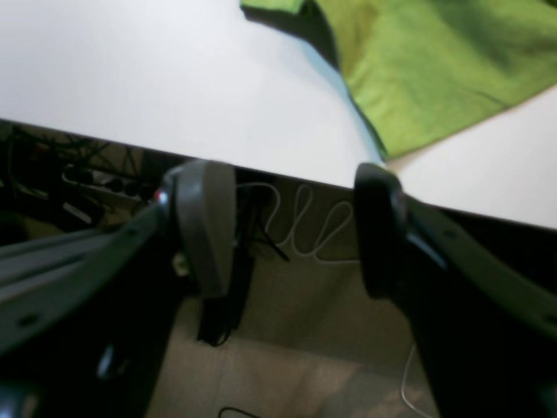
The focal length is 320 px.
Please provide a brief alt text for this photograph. A green cloth lies on a white tabletop, seen from above a dark two-fingered gripper.
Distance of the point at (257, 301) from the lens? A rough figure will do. About 105 centimeters.
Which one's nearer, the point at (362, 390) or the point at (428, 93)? The point at (428, 93).
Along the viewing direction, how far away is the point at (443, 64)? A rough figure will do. About 15 centimeters.
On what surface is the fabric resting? The fabric is resting on a smooth white tabletop.
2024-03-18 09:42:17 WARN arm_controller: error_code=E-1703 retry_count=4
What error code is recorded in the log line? E-1703
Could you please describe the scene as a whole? A piece of green fabric lies on a white table near the top of the view, with part of it close to the table's edge. Two dark, blurred gripper fingers extend from the bottom of the view. Below the table, cables and dark equipment are visible on a brownish floor.
